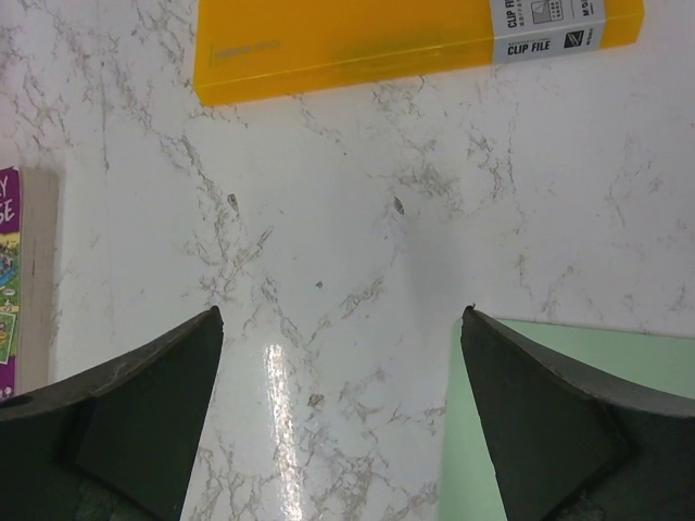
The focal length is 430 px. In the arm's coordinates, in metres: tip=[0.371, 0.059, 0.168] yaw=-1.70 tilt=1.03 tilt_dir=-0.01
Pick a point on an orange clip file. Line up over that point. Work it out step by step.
Orange clip file: pixel (402, 38)
Where the gripper would land: (384, 323)
Error right in the picture ≈ 0.019 m
Error up in the picture ≈ 0.200 m
Picture right, in the arm's axes = (cos(yaw), sin(yaw)) = (cos(-1.70), sin(-1.70)) = (-0.129, -0.992)
Picture up, in the arm's axes = (-sin(yaw), cos(yaw)) = (0.992, -0.129)
Move = error right × picture right + error up × picture up = 0.019 × (-0.129, -0.992) + 0.200 × (0.992, -0.129) = (0.196, -0.045) m
Goal = tip + move = (0.371, 0.059) + (0.196, -0.045) = (0.567, 0.014) m
Length of the move = √(0.196² + (-0.045)²) = 0.201 m
Lined up before the move (within 0.02 m)? 0.201 ≥ 0.02, so no
